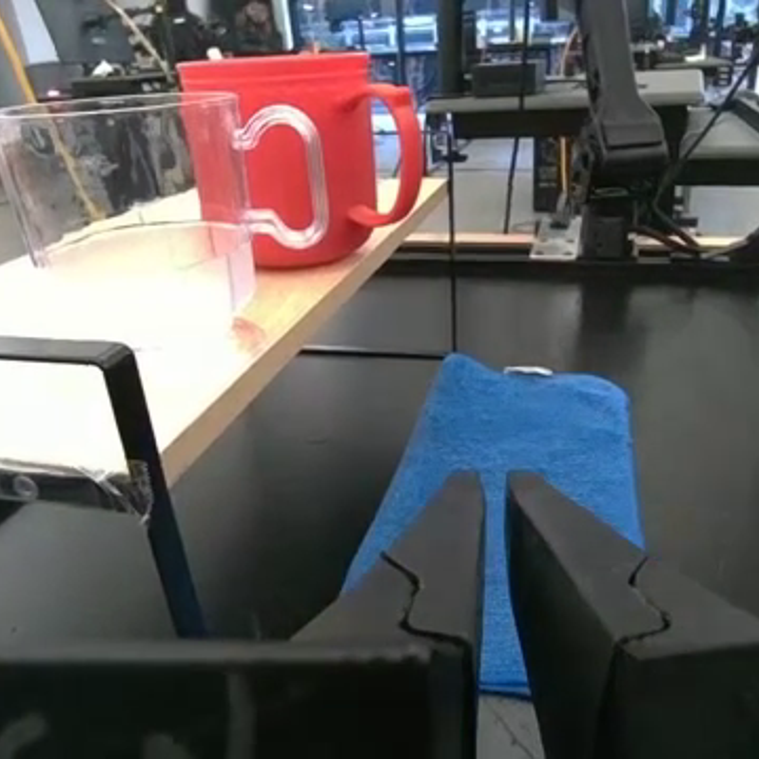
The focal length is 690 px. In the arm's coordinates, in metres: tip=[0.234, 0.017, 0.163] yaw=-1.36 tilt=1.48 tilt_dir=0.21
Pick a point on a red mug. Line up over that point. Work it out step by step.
Red mug: pixel (279, 146)
Going straight down, the gripper lands: below the image
Gap right in the image ~ -0.059 m
Gap up in the image ~ 0.146 m
Image right, in the arm's axes = (cos(yaw), sin(yaw)) = (cos(-1.36), sin(-1.36)) = (0.209, -0.978)
Image up, in the arm's axes = (-sin(yaw), cos(yaw)) = (0.978, 0.209)
Move = gap right * image right + gap up * image up = -0.059 * (0.209, -0.978) + 0.146 * (0.978, 0.209) = (0.130, 0.088) m
Goal = tip + move = (0.234, 0.017) + (0.130, 0.088) = (0.364, 0.105) m
Length of the move = sqrt(0.130**2 + 0.088**2) = 0.157 m
Lined up before the move (within 0.02 m)? 0.157 >= 0.02, so no
